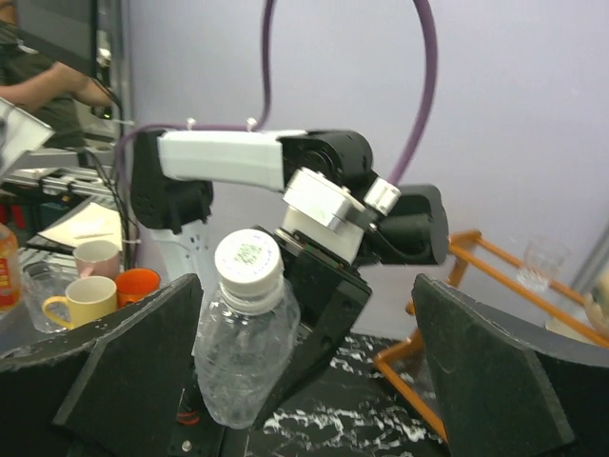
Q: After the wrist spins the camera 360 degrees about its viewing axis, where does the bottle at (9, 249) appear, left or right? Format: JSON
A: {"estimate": "left"}
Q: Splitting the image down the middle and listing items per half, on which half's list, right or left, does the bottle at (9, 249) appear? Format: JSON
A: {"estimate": "left"}
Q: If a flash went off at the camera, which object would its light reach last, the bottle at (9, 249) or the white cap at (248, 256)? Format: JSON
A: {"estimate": "the bottle"}
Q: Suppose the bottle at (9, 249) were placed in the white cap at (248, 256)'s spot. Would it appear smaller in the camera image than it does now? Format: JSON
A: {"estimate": "no"}
